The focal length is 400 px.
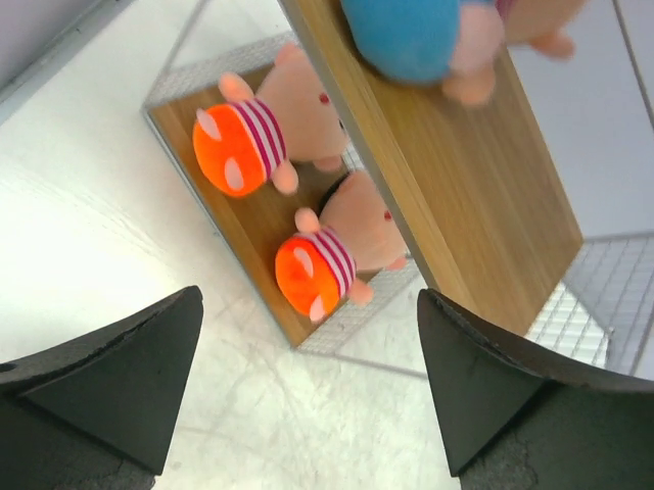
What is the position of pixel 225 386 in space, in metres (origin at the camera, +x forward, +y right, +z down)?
(0.411, -0.102, 0.140)

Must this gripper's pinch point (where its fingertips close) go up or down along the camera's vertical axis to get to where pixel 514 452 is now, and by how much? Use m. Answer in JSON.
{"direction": "down", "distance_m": 0.021}

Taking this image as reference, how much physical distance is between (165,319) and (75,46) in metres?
0.37

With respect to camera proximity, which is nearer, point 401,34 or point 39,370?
point 39,370

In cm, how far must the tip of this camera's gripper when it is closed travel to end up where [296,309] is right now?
26.6

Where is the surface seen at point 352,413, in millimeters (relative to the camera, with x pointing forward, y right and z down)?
(497, 34, 204)

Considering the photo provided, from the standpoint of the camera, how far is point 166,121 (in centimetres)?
39.0

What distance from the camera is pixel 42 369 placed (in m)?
0.07

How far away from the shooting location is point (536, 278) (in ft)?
0.97

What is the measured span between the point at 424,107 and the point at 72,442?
0.781 feet

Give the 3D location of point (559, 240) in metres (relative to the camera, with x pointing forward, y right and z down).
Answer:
(0.326, 0.192, -0.008)

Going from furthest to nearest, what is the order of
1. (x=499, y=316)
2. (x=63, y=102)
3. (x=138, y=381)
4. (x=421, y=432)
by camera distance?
(x=421, y=432) → (x=63, y=102) → (x=499, y=316) → (x=138, y=381)

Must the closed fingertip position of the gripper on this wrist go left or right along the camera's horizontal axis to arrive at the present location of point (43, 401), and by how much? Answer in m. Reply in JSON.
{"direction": "left", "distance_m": 0.042}

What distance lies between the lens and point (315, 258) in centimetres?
38.6

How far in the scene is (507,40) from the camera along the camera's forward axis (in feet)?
0.77

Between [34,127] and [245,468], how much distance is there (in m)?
0.38

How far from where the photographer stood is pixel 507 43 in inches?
9.32

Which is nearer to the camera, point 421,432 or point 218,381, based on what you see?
point 218,381

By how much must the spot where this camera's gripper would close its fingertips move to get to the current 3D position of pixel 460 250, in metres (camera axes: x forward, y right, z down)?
(0.100, 0.089, -0.016)

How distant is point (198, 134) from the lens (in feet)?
1.14

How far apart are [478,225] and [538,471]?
21.2cm

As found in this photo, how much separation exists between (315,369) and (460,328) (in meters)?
0.39

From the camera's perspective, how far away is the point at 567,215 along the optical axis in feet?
1.11

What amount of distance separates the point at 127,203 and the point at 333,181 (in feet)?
0.78

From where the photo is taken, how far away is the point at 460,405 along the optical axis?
104 millimetres

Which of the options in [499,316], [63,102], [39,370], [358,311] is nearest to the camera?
[39,370]

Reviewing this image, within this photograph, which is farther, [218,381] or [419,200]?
[218,381]
